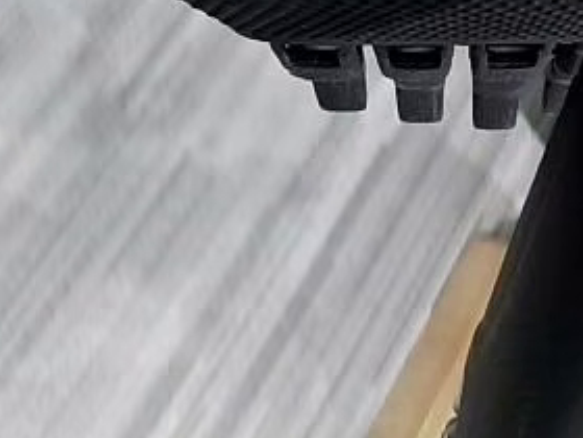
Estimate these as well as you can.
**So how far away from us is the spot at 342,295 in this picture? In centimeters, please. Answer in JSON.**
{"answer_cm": 94.1}

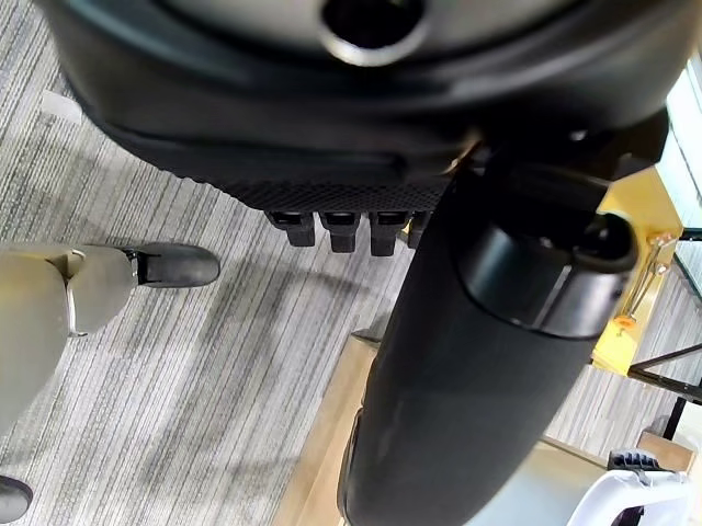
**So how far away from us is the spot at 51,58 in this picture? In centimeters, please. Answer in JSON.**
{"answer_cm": 41.3}

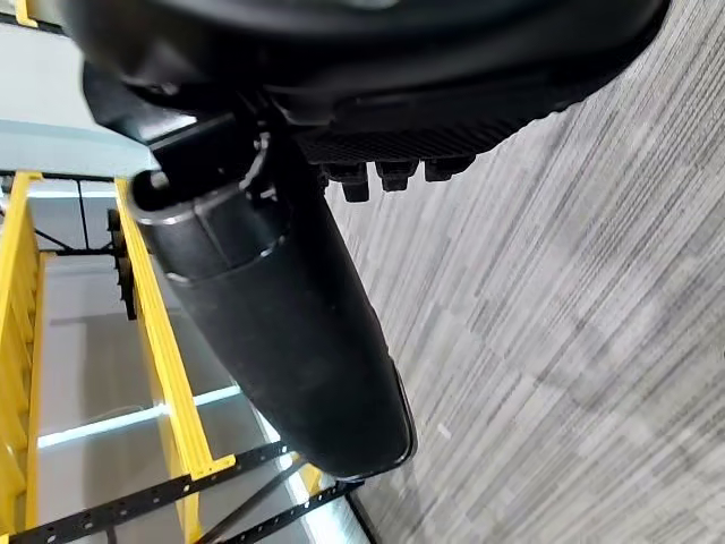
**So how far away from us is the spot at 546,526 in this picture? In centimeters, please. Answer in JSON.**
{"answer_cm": 66.0}

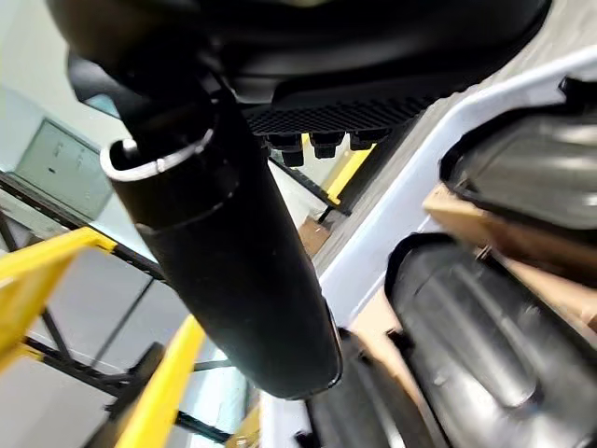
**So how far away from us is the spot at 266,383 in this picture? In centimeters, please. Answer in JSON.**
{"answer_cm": 8.5}

